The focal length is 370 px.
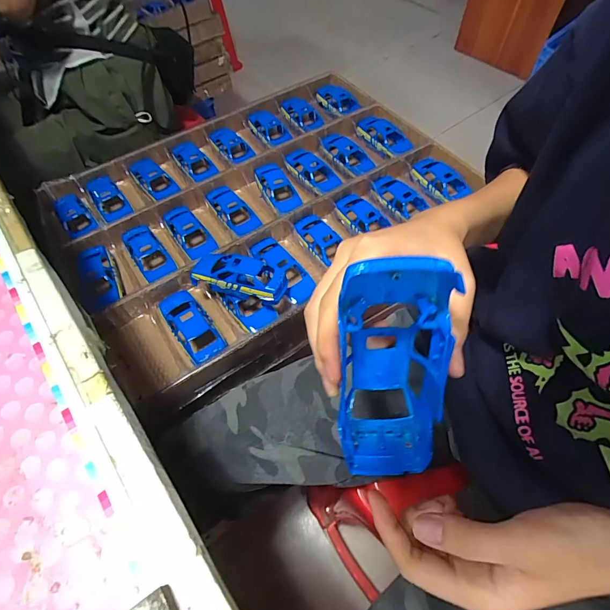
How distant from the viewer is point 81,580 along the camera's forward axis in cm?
18.6

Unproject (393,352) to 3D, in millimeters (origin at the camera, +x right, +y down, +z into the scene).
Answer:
(52, 28, 217)

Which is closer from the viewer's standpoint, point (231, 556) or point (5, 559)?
point (5, 559)

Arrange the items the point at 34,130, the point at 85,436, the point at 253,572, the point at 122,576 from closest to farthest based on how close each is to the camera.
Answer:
the point at 122,576 → the point at 85,436 → the point at 34,130 → the point at 253,572

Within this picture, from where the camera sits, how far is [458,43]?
1870 mm

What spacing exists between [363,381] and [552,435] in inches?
7.86

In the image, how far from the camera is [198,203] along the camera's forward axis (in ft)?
2.110

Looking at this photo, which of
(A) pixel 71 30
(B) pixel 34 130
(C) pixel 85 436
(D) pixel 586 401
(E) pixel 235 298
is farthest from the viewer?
(B) pixel 34 130

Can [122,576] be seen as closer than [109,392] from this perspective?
Yes

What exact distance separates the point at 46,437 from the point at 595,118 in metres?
0.382

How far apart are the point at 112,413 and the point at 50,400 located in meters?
0.042

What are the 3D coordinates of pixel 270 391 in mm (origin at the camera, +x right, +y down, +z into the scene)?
(-41, 103, 436)

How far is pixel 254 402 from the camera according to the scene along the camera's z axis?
17.06 inches

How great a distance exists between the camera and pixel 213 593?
0.607 feet

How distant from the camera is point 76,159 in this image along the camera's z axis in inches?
28.86

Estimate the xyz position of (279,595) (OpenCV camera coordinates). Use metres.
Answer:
(-0.052, 0.597, 0.757)

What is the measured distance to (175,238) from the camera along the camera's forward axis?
59.1cm

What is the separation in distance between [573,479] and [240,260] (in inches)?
16.26

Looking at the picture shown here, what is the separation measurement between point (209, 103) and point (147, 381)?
3.344 feet

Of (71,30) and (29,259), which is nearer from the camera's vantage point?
(29,259)

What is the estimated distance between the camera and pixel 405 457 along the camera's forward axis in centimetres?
21.9

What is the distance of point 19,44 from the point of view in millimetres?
672

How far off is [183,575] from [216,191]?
0.553 m
